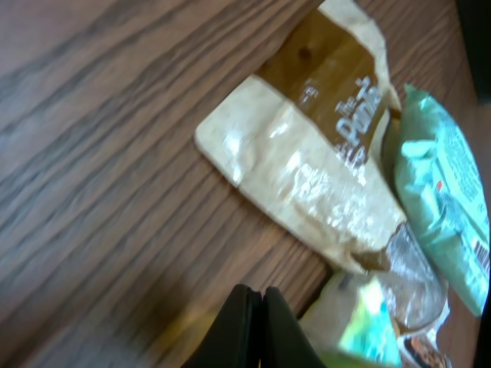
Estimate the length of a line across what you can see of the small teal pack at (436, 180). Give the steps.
True size: about 14.5 cm
Endpoints: (407, 86), (479, 315)
Size in the image = sqrt((479 - 407)^2 + (315 - 86)^2) = 240 px
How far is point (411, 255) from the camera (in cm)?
18.4
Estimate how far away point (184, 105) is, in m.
0.13
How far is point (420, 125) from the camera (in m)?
0.17
